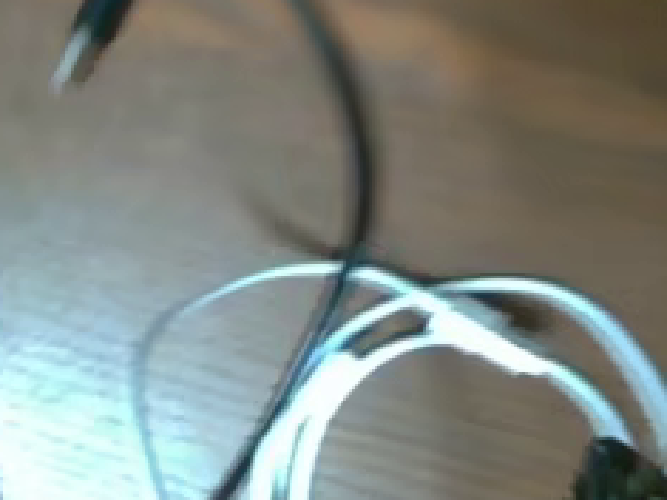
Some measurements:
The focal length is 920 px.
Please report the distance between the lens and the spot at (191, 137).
Roughly 23.9 centimetres.

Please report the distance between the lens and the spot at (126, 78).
Roughly 23.8 centimetres.

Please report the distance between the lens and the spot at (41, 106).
Roughly 23.9 centimetres.

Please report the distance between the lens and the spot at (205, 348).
Roughly 24.4 centimetres.

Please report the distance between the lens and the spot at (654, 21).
Roughly 23.6 centimetres.

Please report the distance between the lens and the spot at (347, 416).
Roughly 24.6 centimetres.

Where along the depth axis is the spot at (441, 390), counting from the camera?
Roughly 24.5 centimetres.

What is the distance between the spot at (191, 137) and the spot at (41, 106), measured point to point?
Roughly 4.1 centimetres.

